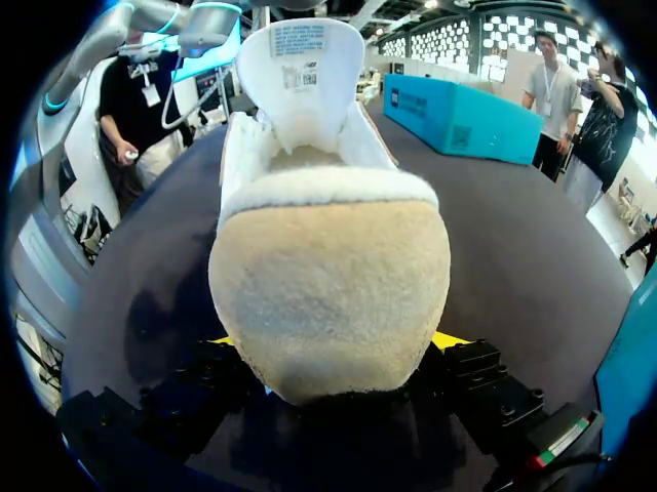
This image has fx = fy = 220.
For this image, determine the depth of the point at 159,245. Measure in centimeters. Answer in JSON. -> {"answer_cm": 19.8}
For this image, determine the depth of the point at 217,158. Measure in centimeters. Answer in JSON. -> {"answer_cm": 38.2}
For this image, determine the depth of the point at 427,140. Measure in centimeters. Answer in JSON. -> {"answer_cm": 36.9}
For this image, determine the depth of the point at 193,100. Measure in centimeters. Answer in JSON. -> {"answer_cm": 272.6}
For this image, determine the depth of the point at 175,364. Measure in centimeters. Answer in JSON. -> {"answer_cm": 10.9}
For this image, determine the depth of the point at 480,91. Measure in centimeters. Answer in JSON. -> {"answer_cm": 23.8}
